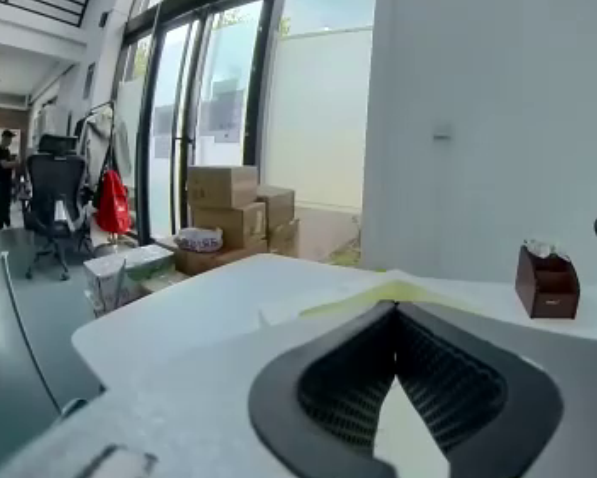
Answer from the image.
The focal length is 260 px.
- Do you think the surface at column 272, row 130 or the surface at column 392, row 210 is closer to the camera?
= surface at column 392, row 210
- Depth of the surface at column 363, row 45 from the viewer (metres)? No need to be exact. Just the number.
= 1.3
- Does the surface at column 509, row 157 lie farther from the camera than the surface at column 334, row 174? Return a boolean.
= False
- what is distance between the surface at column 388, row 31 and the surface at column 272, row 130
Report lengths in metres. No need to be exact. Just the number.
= 1.1
